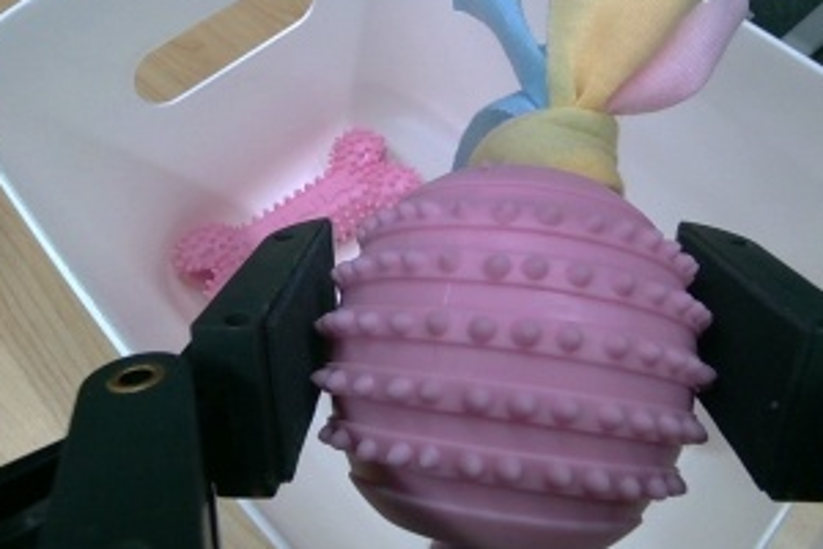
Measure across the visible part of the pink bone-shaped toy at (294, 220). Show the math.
Real span ≈ 11.4 cm
Opposite edges: (189, 287), (393, 158)
Span in the image = sqrt((393 - 189)^2 + (287 - 158)^2) = 241 px
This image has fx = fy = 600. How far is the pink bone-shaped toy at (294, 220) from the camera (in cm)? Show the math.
Depth = focal length * real span / span in the image = 600 * 11.4 / 241 = 28.4 cm
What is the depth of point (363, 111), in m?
0.32
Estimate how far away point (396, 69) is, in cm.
30.0
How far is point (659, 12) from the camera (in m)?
0.09
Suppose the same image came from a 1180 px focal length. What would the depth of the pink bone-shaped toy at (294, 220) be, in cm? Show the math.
Depth = focal length * real span / span in the image = 1180 * 11.4 / 241 = 55.8 cm
